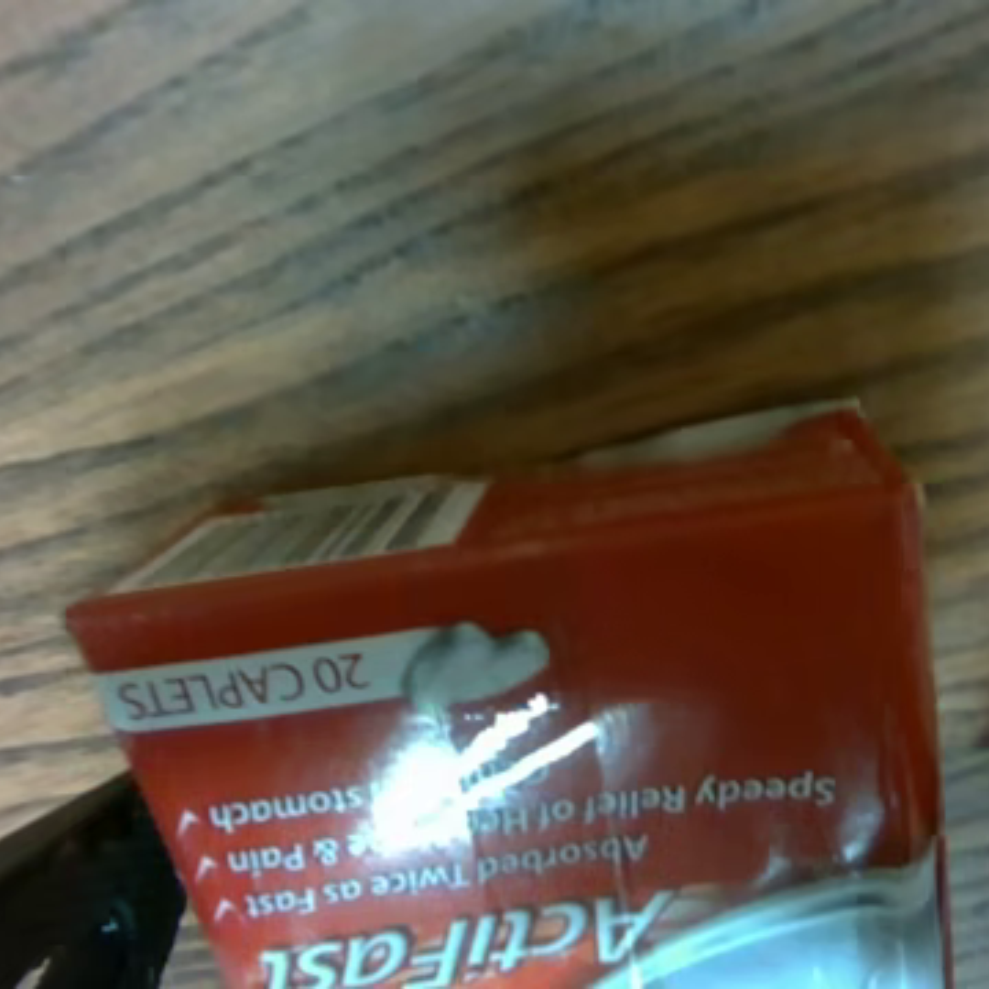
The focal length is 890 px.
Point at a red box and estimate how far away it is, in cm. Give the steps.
Position in the image: (523, 710)
Opposite edges: (130, 757), (930, 691)
Size in pixels = √((930 − 130)² + (757 − 691)²) = 803 px
Actual size ≈ 6.8 cm
Depth = focal length × actual size / size in pixels = 890 × 6.8 / 803 = 7.5 cm
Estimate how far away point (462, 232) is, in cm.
9.0
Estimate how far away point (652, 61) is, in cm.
8.3
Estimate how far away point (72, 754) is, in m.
0.116
